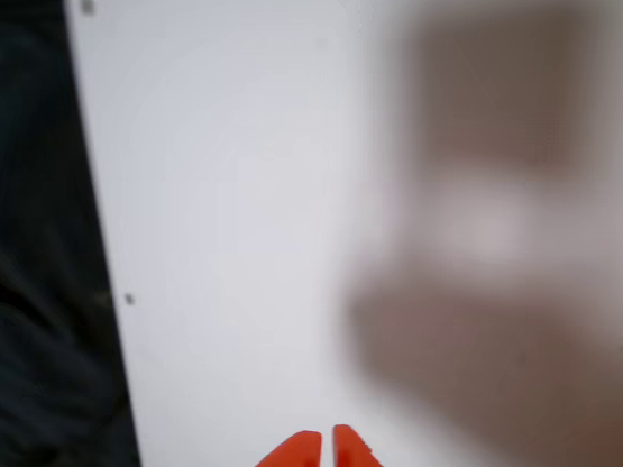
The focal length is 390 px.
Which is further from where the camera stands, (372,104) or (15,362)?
(15,362)

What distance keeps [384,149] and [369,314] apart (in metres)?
0.06

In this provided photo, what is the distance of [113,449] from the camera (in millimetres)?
683

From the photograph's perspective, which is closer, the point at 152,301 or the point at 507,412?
the point at 507,412

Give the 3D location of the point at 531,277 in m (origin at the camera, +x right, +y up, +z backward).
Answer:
(0.062, -0.013, -0.111)

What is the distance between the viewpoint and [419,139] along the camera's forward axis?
0.12 m

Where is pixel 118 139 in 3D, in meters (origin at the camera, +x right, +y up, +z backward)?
(-0.111, 0.054, -0.224)

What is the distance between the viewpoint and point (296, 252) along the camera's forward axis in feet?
0.54

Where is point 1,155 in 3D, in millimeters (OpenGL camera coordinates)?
(-281, 71, -351)

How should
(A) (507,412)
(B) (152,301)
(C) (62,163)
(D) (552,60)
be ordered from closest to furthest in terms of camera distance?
1. (D) (552,60)
2. (A) (507,412)
3. (B) (152,301)
4. (C) (62,163)

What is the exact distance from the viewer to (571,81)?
9.5 centimetres

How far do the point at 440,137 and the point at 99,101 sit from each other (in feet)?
0.65

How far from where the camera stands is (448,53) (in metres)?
0.11

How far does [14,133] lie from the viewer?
344 millimetres

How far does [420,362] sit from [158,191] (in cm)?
15.9

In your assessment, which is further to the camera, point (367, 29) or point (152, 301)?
point (152, 301)

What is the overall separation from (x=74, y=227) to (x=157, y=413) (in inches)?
8.19

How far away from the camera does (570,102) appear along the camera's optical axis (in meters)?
0.10

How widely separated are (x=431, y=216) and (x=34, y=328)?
482mm

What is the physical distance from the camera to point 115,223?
25.7 cm

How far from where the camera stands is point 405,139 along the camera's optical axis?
4.81 inches

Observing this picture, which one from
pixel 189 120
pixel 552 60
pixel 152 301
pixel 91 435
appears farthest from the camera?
pixel 91 435

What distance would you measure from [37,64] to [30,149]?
75 mm
